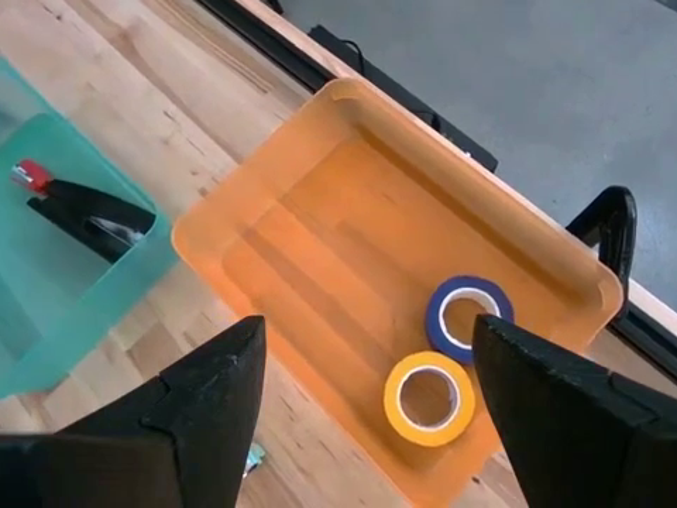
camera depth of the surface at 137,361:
0.37m
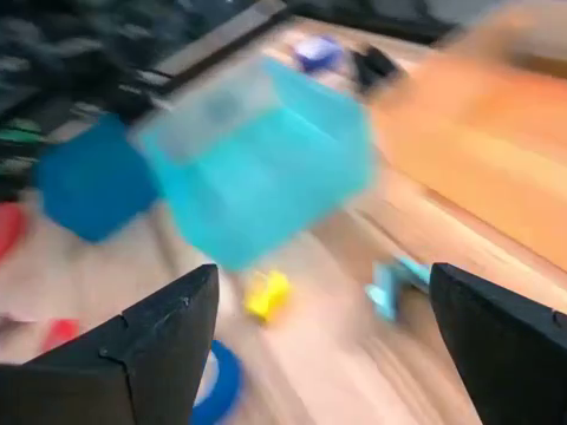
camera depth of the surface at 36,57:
0.45m
